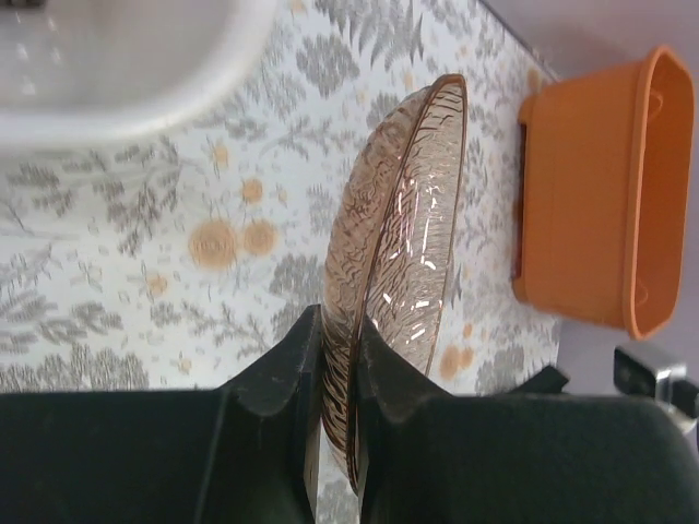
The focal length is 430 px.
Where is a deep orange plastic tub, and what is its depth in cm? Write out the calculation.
Location: (607, 147)
Edge pixels: (592, 321), (609, 70)
Span in the image = sqrt((609 - 592)**2 + (321 - 70)**2) = 252 px
Physical span ~ 32.9 cm
Depth = focal length * physical span / span in the image = 430 * 32.9 / 252 = 56.1 cm
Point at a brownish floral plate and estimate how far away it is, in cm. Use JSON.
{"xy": [389, 250], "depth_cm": 20.0}
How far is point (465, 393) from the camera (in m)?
0.60
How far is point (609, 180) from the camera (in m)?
0.53
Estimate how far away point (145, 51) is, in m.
0.21
